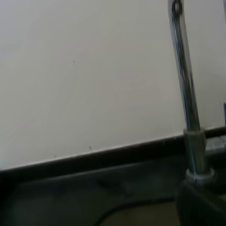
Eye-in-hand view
Does the camera see the spot at pixel (52, 170) at a greater distance than the faucet at (185, 94)? Answer yes or no.

yes

For this image, determine the depth of the spot at pixel (199, 42).

48.8 cm

What is the depth value of the spot at pixel (79, 56)?

48.2 cm

If you stretched a string from the faucet at (185, 94) straight to the spot at pixel (88, 95), how long would it be?

21.7 cm

I want to know how far the spot at pixel (88, 95) is from the camera.

50.7 cm

Distance of the spot at pixel (90, 42) from camera < 100 cm? Answer yes or no.

yes

